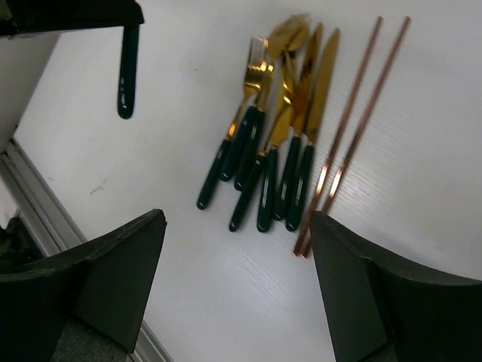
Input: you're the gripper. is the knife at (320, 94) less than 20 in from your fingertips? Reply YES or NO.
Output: YES
